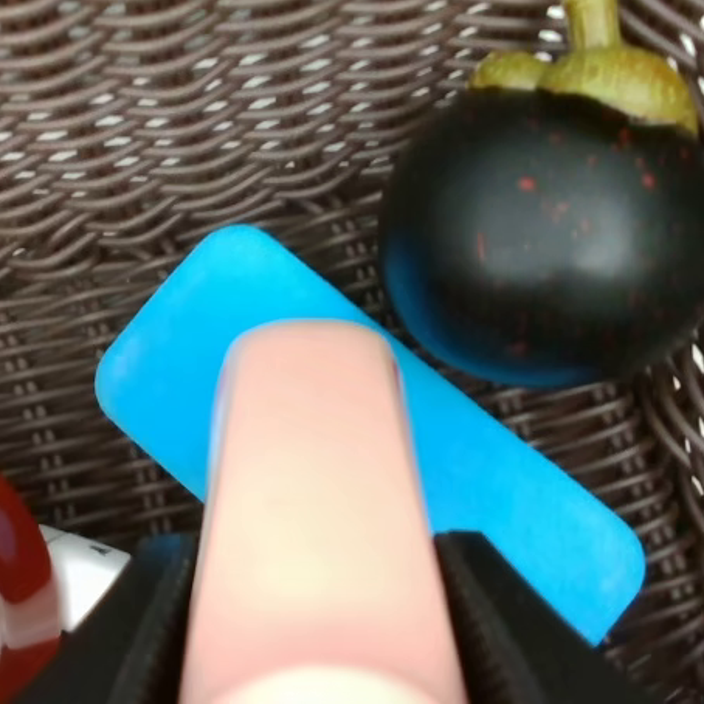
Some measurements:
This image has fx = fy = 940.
Which of the two, the blue eraser or the dark mangosteen, is further from the camera?
=> the blue eraser
How far would I have to move to get from the dark mangosteen located at (559, 239) to the blue eraser located at (171, 379) in a straight line? A rough figure will do. Say it as you would aloud.
=> three inches
